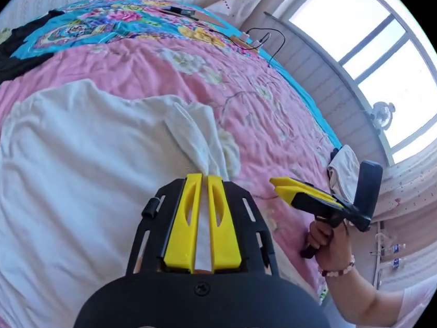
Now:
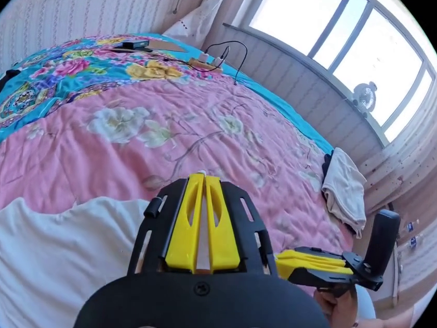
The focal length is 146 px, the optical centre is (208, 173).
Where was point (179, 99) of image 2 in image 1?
[226, 61]
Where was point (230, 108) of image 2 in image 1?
[264, 82]
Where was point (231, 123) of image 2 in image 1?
[264, 91]
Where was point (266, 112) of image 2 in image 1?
[292, 96]
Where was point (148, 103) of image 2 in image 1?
[203, 55]
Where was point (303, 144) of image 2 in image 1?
[317, 132]
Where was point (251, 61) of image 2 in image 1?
[285, 52]
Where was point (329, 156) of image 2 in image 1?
[337, 149]
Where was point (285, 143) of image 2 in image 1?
[303, 123]
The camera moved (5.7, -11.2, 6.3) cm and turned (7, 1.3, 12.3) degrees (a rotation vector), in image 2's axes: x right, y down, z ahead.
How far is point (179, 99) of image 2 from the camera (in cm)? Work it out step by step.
In image 1: (226, 61)
Lens distortion: too large to triangulate
Depth ~ 38.4 cm
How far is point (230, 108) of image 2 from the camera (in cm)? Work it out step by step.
In image 1: (264, 82)
Lens distortion: too large to triangulate
Depth ~ 46.2 cm
